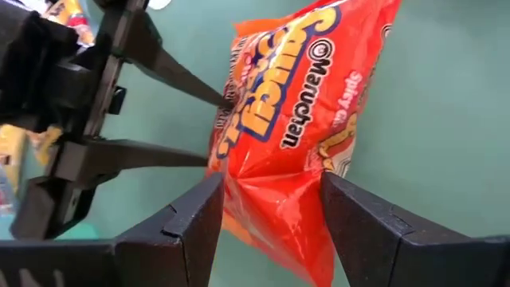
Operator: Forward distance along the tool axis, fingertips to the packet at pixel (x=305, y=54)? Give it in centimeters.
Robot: It's 2.1 centimeters.
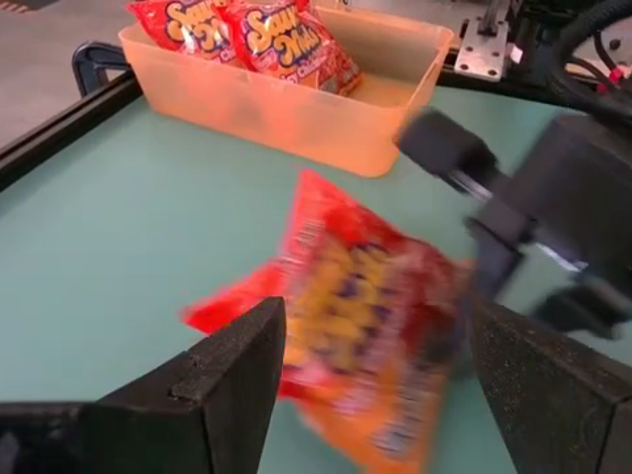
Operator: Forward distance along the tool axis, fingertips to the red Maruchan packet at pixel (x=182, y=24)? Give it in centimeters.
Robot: It's 29.7 centimeters.
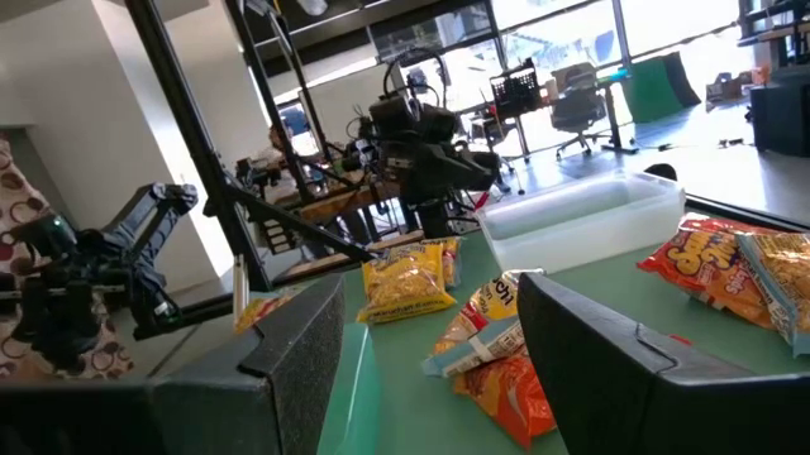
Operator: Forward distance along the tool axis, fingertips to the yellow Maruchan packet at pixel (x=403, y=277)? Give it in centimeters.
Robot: It's 39.1 centimeters.
